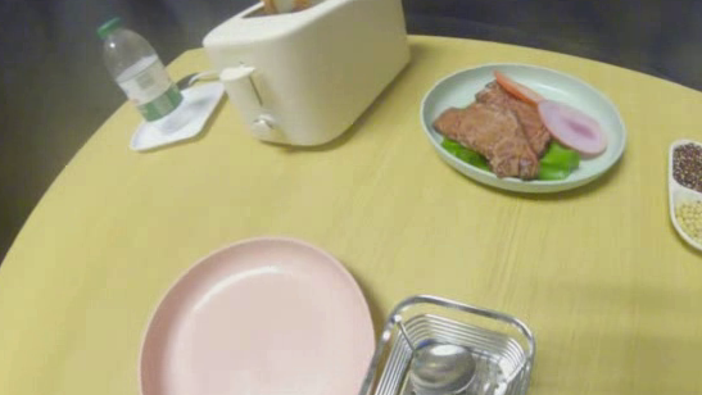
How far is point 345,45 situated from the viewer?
1.278ft

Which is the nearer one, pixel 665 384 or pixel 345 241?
pixel 665 384

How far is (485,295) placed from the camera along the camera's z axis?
0.29m

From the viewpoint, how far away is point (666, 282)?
0.26 meters

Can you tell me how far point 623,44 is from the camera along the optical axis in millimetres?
501

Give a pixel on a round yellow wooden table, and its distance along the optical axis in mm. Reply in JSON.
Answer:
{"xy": [639, 376], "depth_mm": 214}

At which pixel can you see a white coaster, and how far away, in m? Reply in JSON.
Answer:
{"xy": [180, 121], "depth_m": 0.567}

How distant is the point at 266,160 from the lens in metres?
0.46

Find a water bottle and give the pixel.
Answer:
(139, 69)

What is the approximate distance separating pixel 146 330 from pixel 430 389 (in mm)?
245

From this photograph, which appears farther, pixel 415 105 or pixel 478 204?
pixel 415 105

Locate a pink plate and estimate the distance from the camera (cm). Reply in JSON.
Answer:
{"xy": [257, 355], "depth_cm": 30.3}

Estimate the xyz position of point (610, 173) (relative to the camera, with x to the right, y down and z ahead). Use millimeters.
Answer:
(235, -40, 343)

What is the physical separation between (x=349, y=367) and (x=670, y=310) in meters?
0.25

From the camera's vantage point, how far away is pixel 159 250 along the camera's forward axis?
42.2 centimetres

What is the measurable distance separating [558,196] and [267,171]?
292 millimetres

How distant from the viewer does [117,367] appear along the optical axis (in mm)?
342

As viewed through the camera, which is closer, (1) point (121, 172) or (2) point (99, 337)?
(2) point (99, 337)

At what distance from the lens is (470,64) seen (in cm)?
51.0

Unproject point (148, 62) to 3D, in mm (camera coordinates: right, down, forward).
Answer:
(-269, -223, 477)

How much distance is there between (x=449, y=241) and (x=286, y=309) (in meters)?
0.14

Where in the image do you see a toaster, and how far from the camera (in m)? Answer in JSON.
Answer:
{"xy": [313, 57], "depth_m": 0.360}
